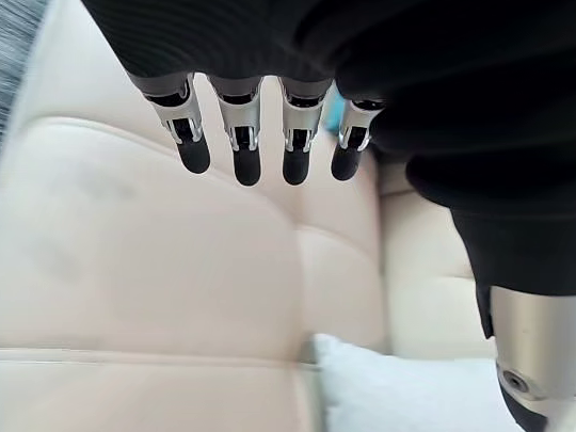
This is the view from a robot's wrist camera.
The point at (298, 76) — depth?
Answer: 8.9cm
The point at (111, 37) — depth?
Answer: 7.9cm
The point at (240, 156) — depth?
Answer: 17.8cm
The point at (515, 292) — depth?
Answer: 6.4cm
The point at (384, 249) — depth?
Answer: 77.8cm
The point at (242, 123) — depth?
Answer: 15.4cm
